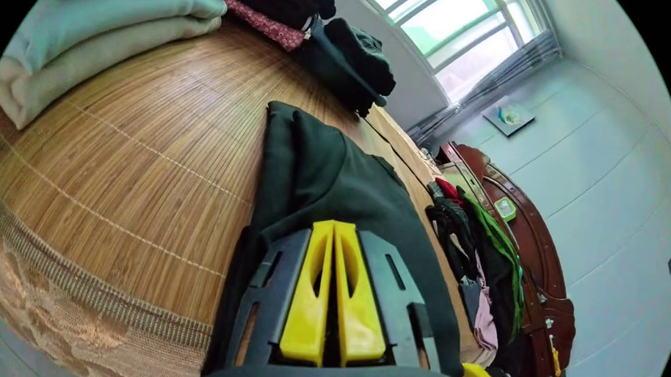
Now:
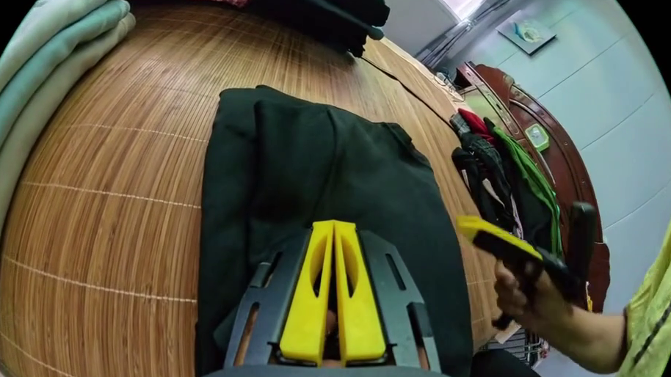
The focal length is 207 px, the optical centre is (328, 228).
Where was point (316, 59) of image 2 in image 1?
[334, 110]
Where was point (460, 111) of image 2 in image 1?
[437, 180]
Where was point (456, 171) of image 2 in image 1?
[428, 222]
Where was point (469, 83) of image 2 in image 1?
[448, 160]
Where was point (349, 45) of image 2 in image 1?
[358, 107]
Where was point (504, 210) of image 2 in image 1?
[468, 262]
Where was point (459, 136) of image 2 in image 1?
[433, 198]
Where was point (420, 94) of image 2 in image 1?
[405, 160]
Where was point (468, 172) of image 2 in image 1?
[438, 223]
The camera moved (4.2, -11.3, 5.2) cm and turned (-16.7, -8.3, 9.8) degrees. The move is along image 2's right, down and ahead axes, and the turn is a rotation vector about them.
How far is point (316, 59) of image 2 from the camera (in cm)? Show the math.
In image 1: (334, 110)
Lens distortion: too large to triangulate
Depth by eye ≈ 35.9 cm
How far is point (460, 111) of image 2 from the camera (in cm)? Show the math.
In image 1: (437, 180)
Lens distortion: too large to triangulate
Depth by eye ≈ 86.6 cm
